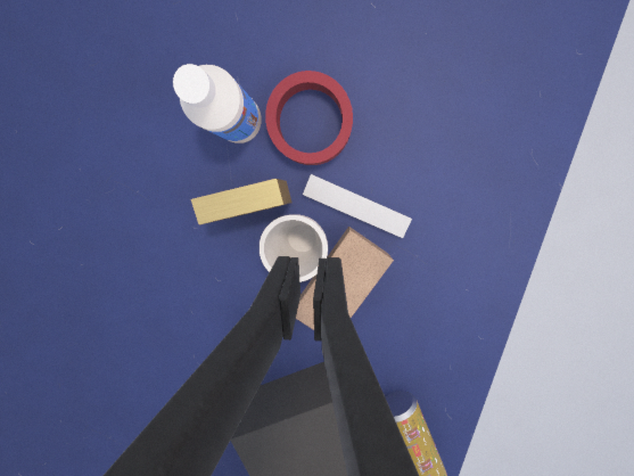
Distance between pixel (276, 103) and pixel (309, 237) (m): 0.161
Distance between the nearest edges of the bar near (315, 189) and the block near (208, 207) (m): 0.017
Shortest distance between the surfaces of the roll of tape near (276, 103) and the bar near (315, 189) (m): 0.011
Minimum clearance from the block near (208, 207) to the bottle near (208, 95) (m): 0.056
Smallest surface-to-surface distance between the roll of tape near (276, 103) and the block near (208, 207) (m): 0.026
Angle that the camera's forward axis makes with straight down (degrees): 9
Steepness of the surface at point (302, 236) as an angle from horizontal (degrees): 0
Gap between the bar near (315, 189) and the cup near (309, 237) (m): 0.027
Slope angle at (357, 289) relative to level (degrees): 0
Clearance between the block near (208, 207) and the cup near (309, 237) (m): 0.012
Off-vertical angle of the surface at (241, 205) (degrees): 90
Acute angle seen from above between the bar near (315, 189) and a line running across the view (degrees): 23
